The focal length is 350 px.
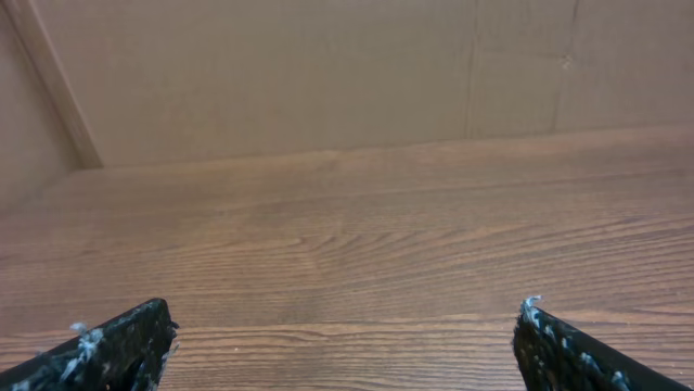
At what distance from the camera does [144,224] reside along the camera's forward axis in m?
0.472

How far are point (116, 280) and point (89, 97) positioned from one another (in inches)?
15.50

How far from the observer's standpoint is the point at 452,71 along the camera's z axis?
0.556 m

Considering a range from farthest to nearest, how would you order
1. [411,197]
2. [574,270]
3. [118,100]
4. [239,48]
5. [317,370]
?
1. [118,100]
2. [239,48]
3. [411,197]
4. [574,270]
5. [317,370]

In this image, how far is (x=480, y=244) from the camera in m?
0.368

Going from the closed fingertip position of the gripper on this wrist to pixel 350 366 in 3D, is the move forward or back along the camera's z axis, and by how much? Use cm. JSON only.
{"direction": "forward", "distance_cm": 17.0}

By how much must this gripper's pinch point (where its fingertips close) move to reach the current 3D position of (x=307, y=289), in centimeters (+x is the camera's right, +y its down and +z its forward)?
(-3.8, 5.6, 24.4)

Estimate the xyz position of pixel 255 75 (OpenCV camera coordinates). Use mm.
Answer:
(-150, -195, 569)

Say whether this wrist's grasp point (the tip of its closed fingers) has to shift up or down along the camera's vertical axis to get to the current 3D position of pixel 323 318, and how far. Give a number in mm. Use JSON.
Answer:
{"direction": "down", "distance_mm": 73}

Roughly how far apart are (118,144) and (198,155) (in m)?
0.149

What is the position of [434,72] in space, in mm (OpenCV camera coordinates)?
(136, -196, 558)

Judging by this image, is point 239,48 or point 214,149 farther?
point 214,149

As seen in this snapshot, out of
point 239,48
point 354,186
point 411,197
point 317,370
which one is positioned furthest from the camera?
point 239,48

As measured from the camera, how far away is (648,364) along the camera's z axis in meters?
0.243

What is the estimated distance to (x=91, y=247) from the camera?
17.28 inches

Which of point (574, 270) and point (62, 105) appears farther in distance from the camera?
point (62, 105)

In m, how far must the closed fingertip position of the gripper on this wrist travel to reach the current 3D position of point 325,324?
0.220

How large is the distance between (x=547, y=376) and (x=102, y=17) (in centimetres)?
69.8

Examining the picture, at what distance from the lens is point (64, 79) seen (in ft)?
1.926

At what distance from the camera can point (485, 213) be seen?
0.415m

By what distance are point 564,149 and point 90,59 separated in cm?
76.7

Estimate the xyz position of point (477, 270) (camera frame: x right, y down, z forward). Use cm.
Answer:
(12.4, 7.1, 33.6)

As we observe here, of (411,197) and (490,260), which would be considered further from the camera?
(411,197)

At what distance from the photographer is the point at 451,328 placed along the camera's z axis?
11.19 inches

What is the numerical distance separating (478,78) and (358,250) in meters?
0.362

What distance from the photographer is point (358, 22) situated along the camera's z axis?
52.6 centimetres

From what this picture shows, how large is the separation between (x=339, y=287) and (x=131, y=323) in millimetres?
267
